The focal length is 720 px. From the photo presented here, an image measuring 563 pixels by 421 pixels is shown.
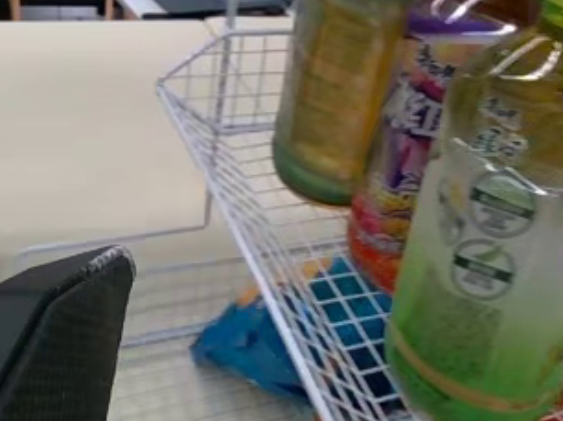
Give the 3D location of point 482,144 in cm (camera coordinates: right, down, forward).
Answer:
(5.9, -1.9, 20.6)

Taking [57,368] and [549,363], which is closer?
[57,368]

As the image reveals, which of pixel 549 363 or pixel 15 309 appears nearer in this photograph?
pixel 15 309

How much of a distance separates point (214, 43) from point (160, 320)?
0.190 m

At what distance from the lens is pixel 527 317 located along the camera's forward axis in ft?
0.735

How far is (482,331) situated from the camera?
23.3cm

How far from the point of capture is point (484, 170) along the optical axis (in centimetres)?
20.7

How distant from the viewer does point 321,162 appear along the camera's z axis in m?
0.350

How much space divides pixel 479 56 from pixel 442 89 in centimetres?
4.7

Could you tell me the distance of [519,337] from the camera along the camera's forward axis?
22.9 centimetres

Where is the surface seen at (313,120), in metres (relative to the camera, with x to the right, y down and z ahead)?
(0.016, -0.042, 0.341)

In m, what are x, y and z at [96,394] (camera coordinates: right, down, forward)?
(-0.022, 0.022, 0.088)

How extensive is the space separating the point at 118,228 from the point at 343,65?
27.4 cm

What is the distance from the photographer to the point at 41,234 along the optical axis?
525mm

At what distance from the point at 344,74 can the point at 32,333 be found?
263 mm

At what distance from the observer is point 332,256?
36.5cm

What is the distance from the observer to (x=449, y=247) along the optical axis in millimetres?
232

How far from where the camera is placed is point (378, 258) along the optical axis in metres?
0.312

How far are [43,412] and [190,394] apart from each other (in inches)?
14.68

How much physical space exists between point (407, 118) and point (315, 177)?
0.087 meters
